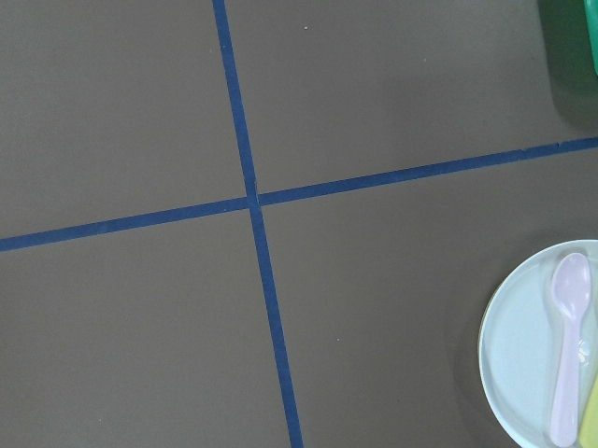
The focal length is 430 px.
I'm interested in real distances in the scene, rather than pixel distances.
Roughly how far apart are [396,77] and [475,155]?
0.310 feet

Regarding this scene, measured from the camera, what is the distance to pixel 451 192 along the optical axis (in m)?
0.368

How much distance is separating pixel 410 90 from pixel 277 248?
6.91 inches

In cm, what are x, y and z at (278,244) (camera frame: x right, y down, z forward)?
(-1.7, 1.5, 36.2)

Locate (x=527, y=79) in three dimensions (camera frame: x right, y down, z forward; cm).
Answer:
(19.7, -12.6, 37.2)

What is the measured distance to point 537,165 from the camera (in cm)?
37.1

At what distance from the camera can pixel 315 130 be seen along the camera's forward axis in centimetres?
36.5

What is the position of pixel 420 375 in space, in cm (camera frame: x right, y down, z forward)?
(10.2, 12.6, 36.5)

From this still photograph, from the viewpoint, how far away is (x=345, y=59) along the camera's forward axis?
1.204ft

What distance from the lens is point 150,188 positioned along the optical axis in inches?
14.13

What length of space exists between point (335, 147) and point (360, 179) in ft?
0.113

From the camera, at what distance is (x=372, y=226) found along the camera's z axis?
1.197ft

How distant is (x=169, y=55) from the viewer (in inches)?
14.24

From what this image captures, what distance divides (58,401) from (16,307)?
0.085 metres

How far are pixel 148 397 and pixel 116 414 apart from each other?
0.030 meters

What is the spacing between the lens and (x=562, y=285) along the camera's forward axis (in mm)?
358

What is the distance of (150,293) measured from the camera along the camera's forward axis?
35.8cm

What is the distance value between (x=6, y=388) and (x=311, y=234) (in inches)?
11.05
